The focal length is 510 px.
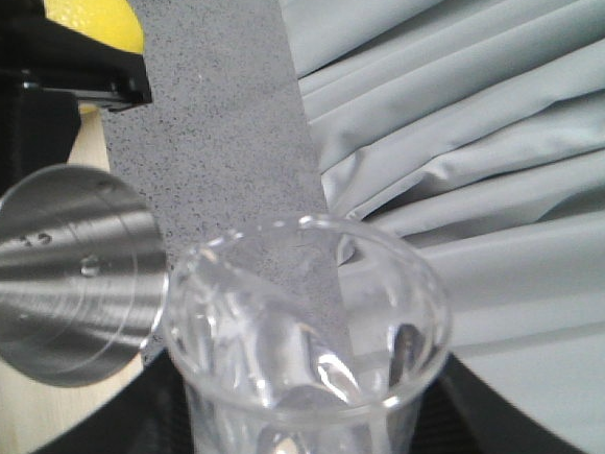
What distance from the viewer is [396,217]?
1.803 feet

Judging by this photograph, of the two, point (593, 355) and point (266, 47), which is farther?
point (266, 47)

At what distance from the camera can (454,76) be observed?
51.9 centimetres

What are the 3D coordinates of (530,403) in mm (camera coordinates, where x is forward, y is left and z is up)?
(516, -229, -177)

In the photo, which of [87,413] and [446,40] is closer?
[87,413]

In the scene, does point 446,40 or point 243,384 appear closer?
point 243,384

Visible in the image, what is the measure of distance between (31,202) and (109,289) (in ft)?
0.094

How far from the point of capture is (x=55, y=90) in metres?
0.145

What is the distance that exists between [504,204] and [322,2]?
0.312 metres

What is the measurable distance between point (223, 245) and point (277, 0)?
1.933 ft

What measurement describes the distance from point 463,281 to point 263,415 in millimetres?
488

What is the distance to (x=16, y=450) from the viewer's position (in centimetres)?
21.7

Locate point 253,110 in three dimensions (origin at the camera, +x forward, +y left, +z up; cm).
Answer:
(50.4, 4.8, 11.5)

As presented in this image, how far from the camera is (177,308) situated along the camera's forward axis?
0.302ft

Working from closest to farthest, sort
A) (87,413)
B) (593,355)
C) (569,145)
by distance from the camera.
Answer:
(87,413) → (569,145) → (593,355)

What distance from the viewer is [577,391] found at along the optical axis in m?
0.498

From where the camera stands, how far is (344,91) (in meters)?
0.585

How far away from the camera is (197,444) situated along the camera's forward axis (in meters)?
0.103

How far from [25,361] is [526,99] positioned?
481mm

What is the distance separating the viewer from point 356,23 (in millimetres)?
580

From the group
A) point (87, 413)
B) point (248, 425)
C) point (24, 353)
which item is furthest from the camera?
point (87, 413)

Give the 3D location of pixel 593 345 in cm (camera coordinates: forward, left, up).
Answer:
(50.4, -28.6, -11.7)

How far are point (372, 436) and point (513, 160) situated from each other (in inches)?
17.80
